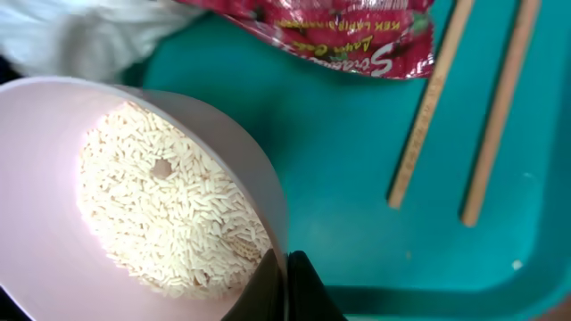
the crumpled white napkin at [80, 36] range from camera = 126 mm.
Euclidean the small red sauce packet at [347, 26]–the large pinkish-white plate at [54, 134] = 129 mm.
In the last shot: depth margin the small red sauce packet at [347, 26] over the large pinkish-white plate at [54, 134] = 28 mm.
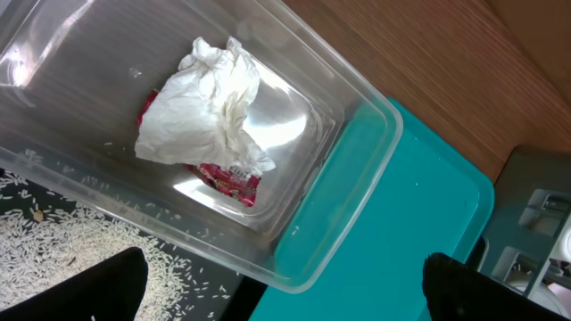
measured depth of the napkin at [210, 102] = 259 mm.
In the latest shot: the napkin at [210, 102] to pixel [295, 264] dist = 217 mm.
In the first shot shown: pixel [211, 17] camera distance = 157 mm.
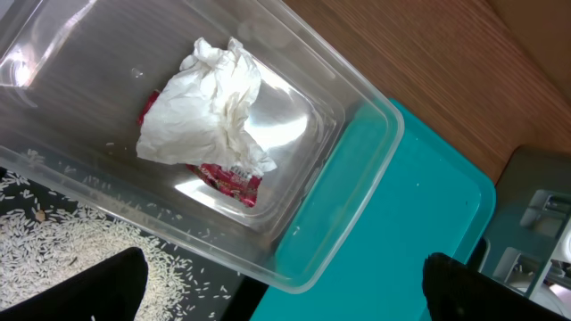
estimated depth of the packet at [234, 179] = 277 mm.
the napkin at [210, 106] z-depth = 260 mm.
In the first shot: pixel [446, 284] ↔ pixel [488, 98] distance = 114 mm.
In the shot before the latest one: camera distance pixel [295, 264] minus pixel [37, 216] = 94 mm.
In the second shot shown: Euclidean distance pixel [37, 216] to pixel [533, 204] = 605 mm.
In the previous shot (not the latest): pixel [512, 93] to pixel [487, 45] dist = 95 mm.
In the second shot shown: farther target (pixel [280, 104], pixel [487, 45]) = Pixel [487, 45].
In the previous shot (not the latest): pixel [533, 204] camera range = 416 mm.
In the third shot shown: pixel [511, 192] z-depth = 447 mm.
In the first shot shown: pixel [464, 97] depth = 147 mm.
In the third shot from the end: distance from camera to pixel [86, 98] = 100 mm.
